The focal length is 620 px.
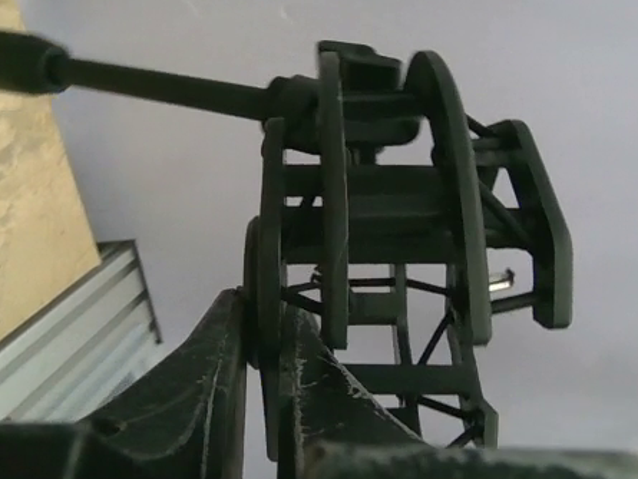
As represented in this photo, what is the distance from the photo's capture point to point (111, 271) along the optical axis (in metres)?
0.489

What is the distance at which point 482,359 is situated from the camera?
47.5 cm

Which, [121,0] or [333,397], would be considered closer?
[333,397]

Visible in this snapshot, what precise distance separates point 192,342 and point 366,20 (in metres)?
0.321

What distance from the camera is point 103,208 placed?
497mm

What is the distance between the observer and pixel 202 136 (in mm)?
450

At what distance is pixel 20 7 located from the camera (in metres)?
0.419

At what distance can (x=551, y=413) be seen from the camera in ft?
1.596

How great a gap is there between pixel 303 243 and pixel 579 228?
0.326m

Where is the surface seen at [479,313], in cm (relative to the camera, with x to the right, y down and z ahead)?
(3.2, 1.4, 12.4)

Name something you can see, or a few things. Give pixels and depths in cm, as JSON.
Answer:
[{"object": "shock mount", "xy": [430, 217], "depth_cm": 13.7}, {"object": "stand", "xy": [15, 59], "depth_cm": 20.5}]

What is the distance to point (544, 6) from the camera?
349mm

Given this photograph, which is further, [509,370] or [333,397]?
[509,370]

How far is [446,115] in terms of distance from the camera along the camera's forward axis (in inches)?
5.56

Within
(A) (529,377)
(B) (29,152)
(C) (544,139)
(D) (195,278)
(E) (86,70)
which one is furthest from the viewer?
(D) (195,278)

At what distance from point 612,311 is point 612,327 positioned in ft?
0.043

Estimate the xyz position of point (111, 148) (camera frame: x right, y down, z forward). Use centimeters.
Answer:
(-16.3, -7.1, 47.4)

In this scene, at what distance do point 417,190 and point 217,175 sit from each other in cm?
33.9
